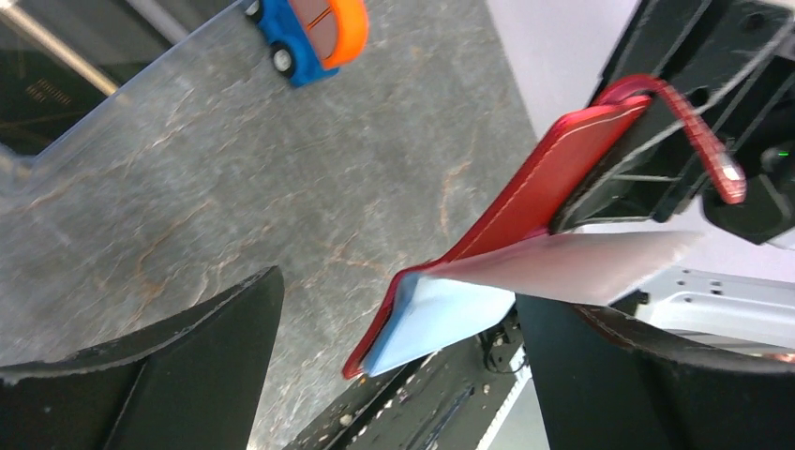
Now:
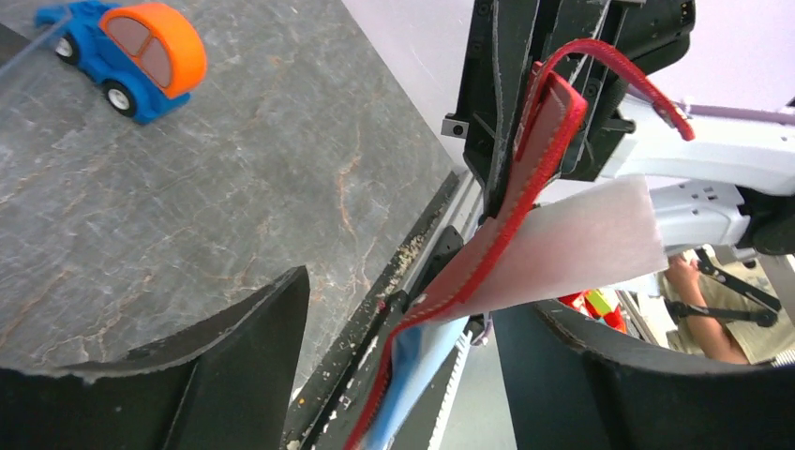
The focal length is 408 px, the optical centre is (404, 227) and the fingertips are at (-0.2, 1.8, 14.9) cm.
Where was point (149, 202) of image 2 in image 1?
[282, 159]
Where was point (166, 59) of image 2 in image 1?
[334, 33]
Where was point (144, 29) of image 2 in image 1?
[324, 2]
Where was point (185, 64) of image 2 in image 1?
[348, 40]
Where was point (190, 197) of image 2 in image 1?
[316, 163]
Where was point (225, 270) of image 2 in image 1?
[329, 238]
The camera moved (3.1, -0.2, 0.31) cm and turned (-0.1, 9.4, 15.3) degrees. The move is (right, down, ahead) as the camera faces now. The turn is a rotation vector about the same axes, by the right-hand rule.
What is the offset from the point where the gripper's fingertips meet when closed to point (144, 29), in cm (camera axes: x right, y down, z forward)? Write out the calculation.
In image 1: (324, 2)
Lens distortion: small
Corrected for the turn = (324, 2) rotated by (0.1, -9.4, -15.3) degrees = (191, 28)
Shift in x = 191 - 144 = 47 px
Pixels from centre = 191 - 404 = -213 px
Depth = (focal length * move right - pixels from centre * move ahead) / shift = (408 * 3.1 - (-213) * 0.31) / 47 = (1264.8 - (-66.03)) / 47 = 1330.83 / 47 = 28.3 cm
Right of the camera ~ -18.3 cm
Down from the camera ~ -13.9 cm
From the fingertips = (right, down, depth) - fingertips = (-18.3, -13.9, 28.3) - (-0.2, 1.8, 14.9) = (-18.1, -15.7, 13.4) cm
Between the fingers? no
